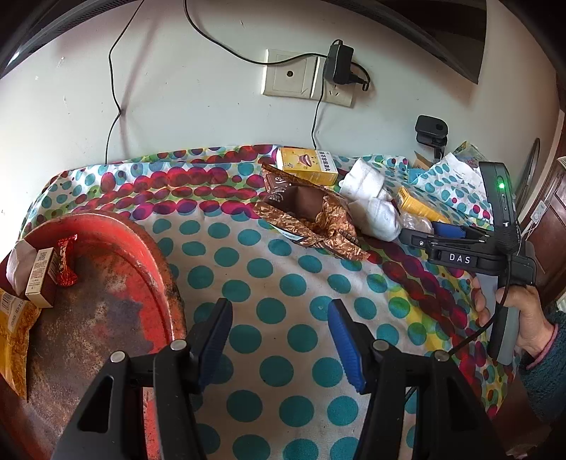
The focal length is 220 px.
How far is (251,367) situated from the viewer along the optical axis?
13.8 cm

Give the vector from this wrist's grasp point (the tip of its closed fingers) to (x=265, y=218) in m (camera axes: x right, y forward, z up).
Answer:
(-0.011, 0.049, 0.056)

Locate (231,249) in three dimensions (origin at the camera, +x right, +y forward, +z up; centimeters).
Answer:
(-4.8, 21.4, -0.6)

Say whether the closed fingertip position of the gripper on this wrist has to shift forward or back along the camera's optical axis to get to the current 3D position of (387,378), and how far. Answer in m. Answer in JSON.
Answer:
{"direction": "back", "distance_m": 0.076}

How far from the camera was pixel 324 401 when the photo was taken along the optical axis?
0.124 metres

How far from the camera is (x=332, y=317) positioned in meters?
0.108

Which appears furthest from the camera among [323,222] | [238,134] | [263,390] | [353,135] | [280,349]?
[353,135]

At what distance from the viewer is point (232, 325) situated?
16.0 cm

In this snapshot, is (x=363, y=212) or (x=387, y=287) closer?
(x=387, y=287)

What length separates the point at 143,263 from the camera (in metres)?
0.178

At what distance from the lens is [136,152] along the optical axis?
0.983 ft

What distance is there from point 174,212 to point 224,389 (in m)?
0.205

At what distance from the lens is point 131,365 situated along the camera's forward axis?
0.199ft

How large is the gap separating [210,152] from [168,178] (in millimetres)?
91

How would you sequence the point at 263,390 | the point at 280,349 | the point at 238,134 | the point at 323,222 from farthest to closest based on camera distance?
the point at 238,134, the point at 323,222, the point at 280,349, the point at 263,390

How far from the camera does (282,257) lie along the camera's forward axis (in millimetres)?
215

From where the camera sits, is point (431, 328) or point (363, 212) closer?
point (431, 328)

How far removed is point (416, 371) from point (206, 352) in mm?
82

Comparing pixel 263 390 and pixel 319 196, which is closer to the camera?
pixel 263 390

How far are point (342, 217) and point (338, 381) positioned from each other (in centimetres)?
14.1

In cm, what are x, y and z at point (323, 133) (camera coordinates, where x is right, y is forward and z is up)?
(8.7, 37.9, 21.7)

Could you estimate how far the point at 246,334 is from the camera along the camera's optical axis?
0.513 ft

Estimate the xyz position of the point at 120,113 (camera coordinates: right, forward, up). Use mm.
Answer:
(-263, 236, 216)

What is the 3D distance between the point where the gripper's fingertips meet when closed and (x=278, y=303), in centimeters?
5.2

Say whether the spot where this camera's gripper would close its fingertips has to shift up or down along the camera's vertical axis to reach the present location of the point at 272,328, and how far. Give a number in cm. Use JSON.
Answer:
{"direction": "down", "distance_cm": 3.2}

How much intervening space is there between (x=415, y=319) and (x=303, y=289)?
0.394 ft

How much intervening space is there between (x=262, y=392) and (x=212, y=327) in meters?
0.079
